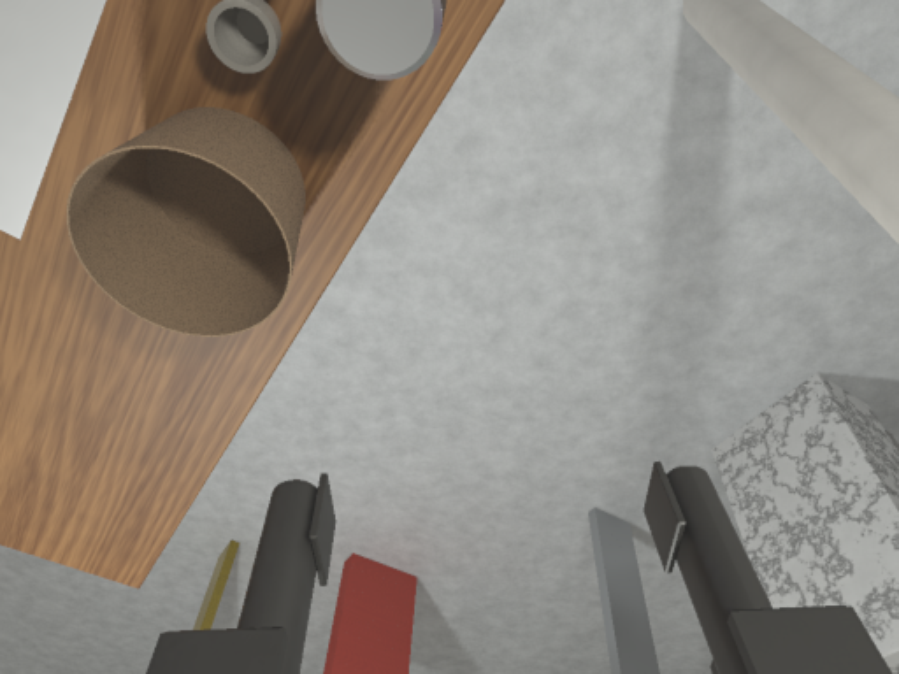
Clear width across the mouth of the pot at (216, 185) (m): 0.151
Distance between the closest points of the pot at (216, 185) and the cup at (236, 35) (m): 0.041
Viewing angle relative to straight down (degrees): 39
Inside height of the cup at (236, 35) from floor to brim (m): 0.031
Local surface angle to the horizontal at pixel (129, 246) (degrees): 83
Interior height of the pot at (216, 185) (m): 0.100
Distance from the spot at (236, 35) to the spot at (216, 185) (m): 0.124
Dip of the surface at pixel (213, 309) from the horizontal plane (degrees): 83
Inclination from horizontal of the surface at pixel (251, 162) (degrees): 83
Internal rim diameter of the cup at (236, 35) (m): 0.036
